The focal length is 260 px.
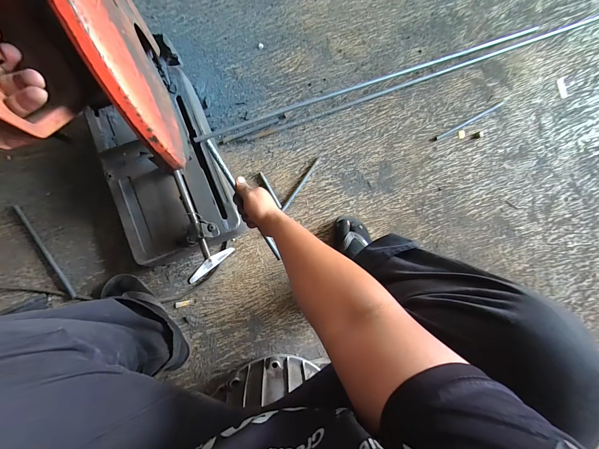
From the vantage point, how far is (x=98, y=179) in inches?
25.48

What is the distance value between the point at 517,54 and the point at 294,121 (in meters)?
0.75

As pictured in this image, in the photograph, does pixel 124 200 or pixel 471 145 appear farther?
pixel 471 145

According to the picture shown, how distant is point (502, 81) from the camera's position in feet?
2.56

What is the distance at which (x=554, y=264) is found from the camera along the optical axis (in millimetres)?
731

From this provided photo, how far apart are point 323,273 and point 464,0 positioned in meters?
1.03

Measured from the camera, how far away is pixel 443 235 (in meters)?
0.71

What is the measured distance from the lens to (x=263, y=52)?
0.74 meters

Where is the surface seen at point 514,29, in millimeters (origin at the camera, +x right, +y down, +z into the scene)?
(670, -607, 803)

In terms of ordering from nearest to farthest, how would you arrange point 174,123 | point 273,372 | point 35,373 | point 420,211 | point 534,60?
point 35,373, point 174,123, point 273,372, point 420,211, point 534,60

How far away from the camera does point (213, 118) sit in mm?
700

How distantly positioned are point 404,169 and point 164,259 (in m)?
0.67

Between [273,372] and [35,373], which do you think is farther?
[273,372]

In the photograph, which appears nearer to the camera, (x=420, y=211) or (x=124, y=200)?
(x=124, y=200)

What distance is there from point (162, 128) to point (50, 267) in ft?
1.85

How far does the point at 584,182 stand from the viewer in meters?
0.77

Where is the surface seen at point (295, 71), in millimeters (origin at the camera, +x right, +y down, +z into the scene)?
(-12, -435, 735)

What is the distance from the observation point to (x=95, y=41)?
0.24 m

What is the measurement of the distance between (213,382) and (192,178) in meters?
0.49

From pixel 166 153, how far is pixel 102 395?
0.29 metres

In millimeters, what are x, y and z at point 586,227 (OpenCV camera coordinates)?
(844, 8, 759)

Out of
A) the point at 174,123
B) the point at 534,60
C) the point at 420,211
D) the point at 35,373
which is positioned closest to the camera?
the point at 35,373

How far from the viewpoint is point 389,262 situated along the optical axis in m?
0.45
